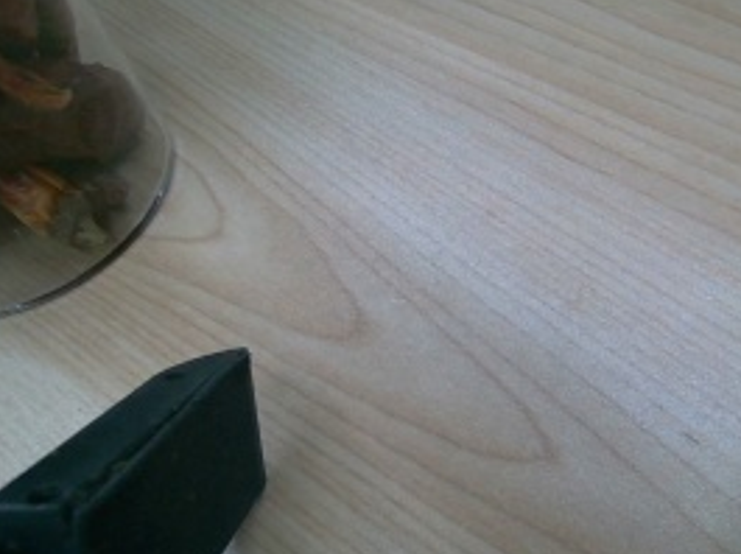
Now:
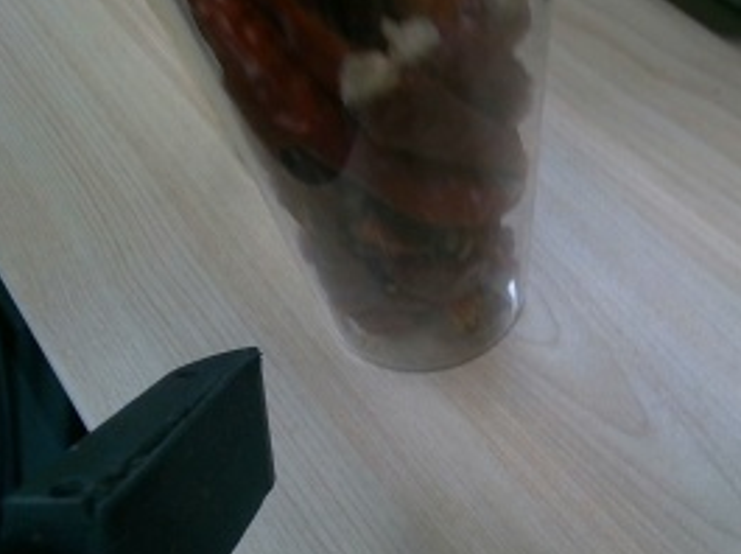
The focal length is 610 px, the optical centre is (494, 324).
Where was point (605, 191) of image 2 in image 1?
[295, 24]
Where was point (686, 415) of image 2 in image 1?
[421, 294]
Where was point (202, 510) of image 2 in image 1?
on the gripper
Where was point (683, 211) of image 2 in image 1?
[407, 29]
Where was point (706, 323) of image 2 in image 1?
[445, 162]
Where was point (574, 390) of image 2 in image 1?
[246, 294]
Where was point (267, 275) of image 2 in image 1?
out of view
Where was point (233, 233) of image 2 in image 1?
out of view
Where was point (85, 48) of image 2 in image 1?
out of view
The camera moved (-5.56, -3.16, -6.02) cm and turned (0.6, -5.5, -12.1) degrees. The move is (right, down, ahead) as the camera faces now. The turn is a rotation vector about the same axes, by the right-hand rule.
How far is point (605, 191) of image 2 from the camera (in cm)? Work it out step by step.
Match in image 1: (295, 24)
Lens distortion: small
With the camera's turn undone = (295, 24) rotated by (-0.6, 5.5, 12.1) degrees = (423, 10)
Parallax in x = 423 - 605 = -182 px
Pixels from centre = 423 - 494 = -71 px
Depth = (focal length * move right - pixels from centre * move ahead) / parallax = (610 * (-5.56) - (-71) * (-6.02)) / (-182) = (-3391.6 - 427.42) / (-182) = -3819.02 / (-182) = 21.0 cm
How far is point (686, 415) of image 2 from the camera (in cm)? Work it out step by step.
Match in image 1: (421, 294)
Lens distortion: small
With the camera's turn undone = (421, 294) rotated by (-0.6, 5.5, 12.1) degrees = (487, 292)
Parallax in x = 487 - 686 = -199 px
Pixels from centre = 487 - 494 = -7 px
Depth = (focal length * move right - pixels from centre * move ahead) / parallax = (610 * (-5.56) - (-7) * (-6.02)) / (-199) = (-3391.6 - 42.14) / (-199) = -3433.74 / (-199) = 17.3 cm
